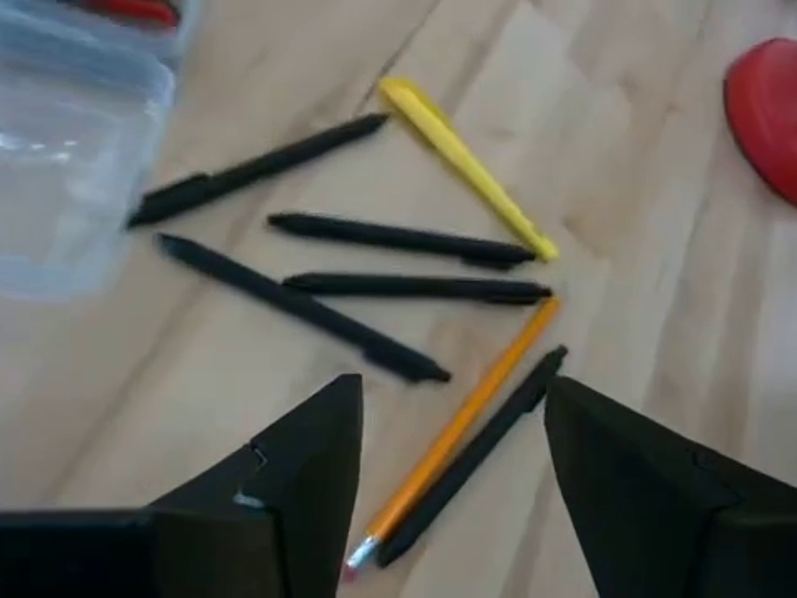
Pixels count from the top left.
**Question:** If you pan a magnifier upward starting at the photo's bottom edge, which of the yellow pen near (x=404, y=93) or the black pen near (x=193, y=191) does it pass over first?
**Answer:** The black pen.

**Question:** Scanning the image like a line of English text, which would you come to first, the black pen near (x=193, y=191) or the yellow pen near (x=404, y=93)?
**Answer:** The black pen.

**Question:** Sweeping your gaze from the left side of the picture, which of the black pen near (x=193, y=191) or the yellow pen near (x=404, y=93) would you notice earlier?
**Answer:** The black pen.

